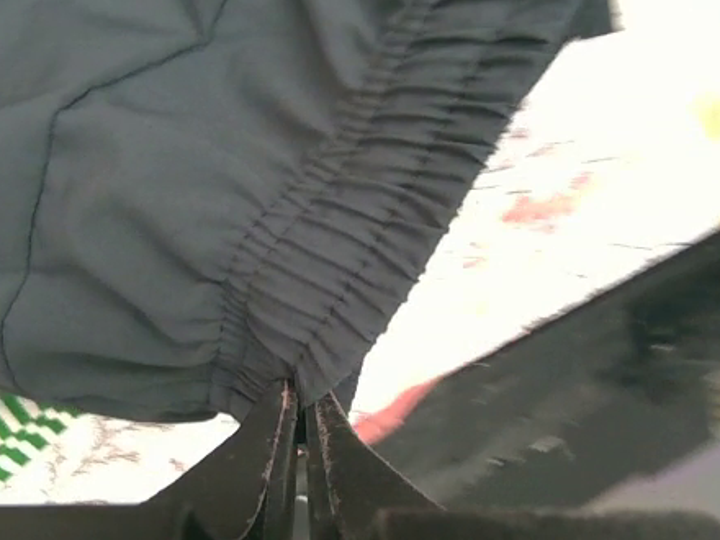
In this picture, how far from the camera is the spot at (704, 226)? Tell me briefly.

Measured from the camera, the spot at (704, 226) is 41.4 cm away.

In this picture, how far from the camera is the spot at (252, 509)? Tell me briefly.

Measured from the camera, the spot at (252, 509) is 7.4 cm away.

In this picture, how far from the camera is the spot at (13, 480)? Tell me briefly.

Measured from the camera, the spot at (13, 480) is 25.9 cm away.

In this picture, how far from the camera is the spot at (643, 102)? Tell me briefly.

Measured from the camera, the spot at (643, 102) is 38.6 cm away.

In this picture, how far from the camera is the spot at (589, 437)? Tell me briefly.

Measured from the camera, the spot at (589, 437) is 38.9 cm away.

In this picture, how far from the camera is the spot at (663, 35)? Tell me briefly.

Measured from the camera, the spot at (663, 35) is 38.9 cm away.

